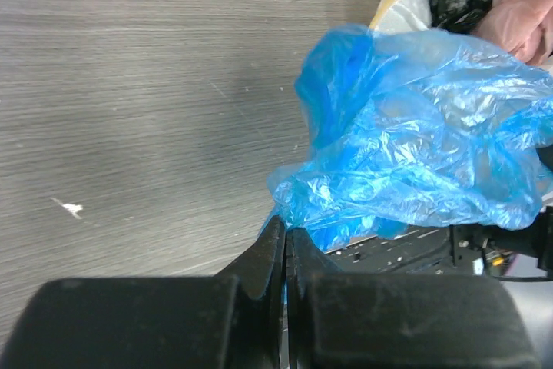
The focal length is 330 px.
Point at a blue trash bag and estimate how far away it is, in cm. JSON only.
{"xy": [432, 113], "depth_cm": 15.0}
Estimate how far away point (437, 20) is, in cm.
37.7
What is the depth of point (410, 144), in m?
0.144
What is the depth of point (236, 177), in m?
0.298
